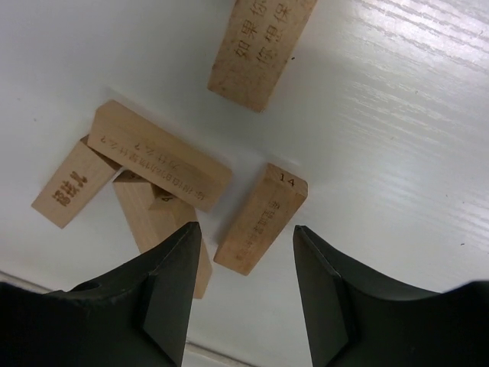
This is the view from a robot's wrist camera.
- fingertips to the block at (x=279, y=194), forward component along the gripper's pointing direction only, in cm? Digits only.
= 1.7
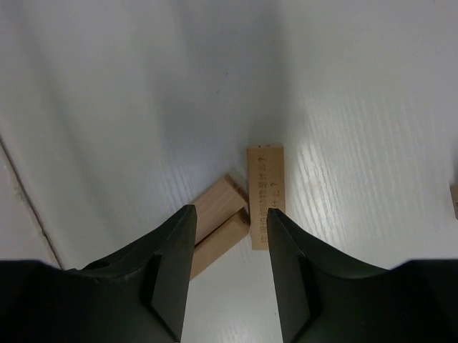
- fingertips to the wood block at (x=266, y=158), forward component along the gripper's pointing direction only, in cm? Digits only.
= 4.7
